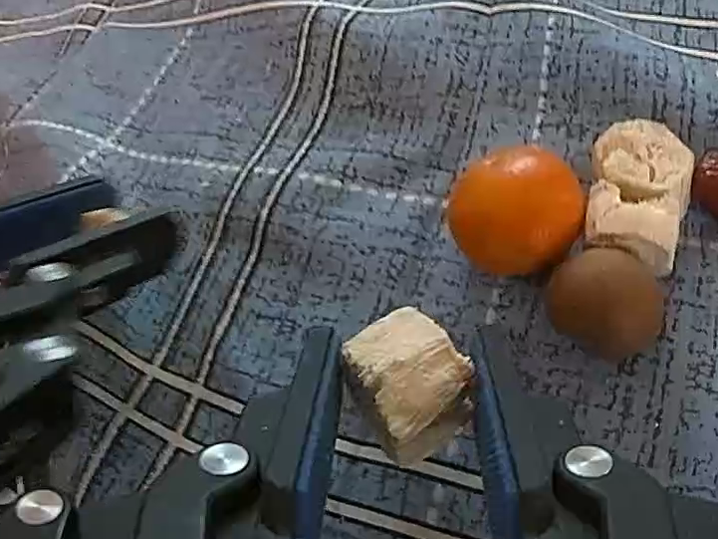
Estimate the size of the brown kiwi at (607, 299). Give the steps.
Actual size ~ 2.2 cm
Opposite edges: (581, 345), (633, 255)
Size in pixels = sqrt((633 - 581)**2 + (345 - 255)**2) = 104 px
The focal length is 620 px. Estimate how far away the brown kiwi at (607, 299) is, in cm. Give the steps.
Distance from the camera = focal length * actual size / size in pixels = 620 * 2.2 / 104 = 13.1 cm
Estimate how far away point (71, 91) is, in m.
0.241
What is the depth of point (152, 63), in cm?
23.7
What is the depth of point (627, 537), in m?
0.061
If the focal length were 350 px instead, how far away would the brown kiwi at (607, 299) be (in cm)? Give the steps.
Distance from the camera = focal length * actual size / size in pixels = 350 * 2.2 / 104 = 7.4 cm
